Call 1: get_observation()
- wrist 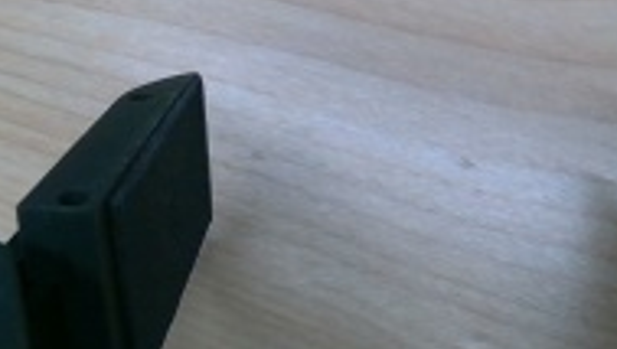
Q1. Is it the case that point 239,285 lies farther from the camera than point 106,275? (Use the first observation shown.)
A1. yes

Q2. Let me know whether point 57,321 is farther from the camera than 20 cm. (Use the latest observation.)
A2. no

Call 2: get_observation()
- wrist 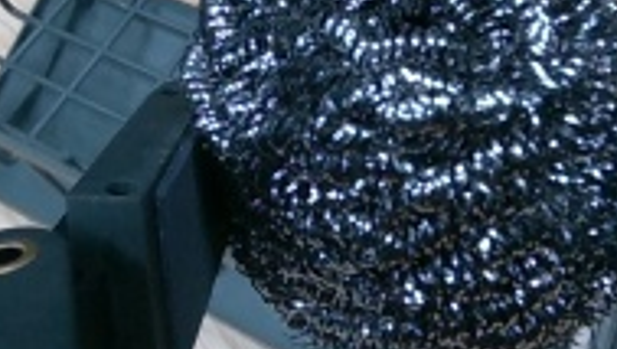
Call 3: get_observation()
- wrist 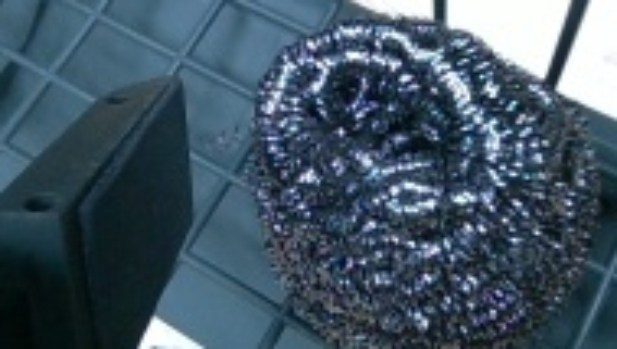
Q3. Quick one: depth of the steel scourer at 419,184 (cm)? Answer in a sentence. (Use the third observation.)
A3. The distance from the camera to the steel scourer at 419,184 is 9.9 cm.

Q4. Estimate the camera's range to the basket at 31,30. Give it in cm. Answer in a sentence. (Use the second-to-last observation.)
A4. The camera sees the basket at 31,30 at a depth of 27.4 cm.

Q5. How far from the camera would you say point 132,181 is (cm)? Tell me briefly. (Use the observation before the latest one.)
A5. The camera's distance to point 132,181 comes out to 7.3 cm.

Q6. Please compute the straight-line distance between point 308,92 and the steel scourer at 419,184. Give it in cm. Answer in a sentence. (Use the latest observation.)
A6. In the real scene, point 308,92 and the steel scourer at 419,184 are separated by 2.3 cm, point to point.

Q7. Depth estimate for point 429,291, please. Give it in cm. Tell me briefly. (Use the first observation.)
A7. The depth of point 429,291 is 11.2 cm.

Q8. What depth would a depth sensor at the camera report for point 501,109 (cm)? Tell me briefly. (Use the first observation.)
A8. Measured from the camera, point 501,109 is 12.1 cm away.

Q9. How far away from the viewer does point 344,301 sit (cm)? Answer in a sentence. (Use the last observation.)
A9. From where the picture was taken, point 344,301 is about 10.8 cm away.

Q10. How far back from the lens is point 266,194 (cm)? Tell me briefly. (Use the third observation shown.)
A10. Measured from the camera, point 266,194 is 11.0 cm away.

